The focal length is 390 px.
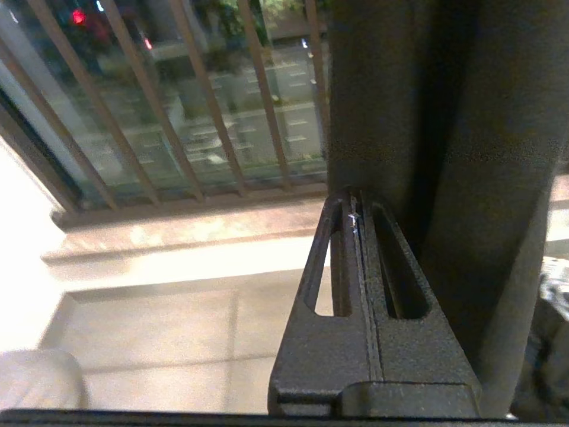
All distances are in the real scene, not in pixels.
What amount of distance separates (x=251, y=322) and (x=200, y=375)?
202 mm

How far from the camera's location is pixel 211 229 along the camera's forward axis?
43.56 inches

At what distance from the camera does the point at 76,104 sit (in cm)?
93.8

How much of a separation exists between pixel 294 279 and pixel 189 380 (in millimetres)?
421

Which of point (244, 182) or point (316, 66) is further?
point (244, 182)

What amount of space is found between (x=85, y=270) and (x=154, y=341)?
315mm

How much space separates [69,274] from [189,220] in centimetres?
47.6

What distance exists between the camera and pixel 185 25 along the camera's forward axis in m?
0.778

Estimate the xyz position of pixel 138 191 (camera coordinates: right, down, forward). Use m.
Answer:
(-0.407, -0.062, 1.134)

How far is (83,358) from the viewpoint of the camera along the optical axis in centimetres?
123.7

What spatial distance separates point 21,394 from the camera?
58.8 centimetres

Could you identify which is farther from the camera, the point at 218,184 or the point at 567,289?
the point at 218,184

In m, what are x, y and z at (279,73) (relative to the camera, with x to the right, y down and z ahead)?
(-0.008, -0.309, 0.854)

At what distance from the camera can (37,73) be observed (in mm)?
894

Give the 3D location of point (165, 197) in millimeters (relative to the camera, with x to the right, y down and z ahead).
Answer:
(-335, -45, 1133)

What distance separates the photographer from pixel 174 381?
1.123m

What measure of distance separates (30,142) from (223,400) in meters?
0.832

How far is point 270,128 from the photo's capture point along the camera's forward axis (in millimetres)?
940

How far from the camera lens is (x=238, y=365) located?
1112mm

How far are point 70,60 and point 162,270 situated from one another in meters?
0.645

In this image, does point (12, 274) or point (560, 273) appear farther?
point (12, 274)
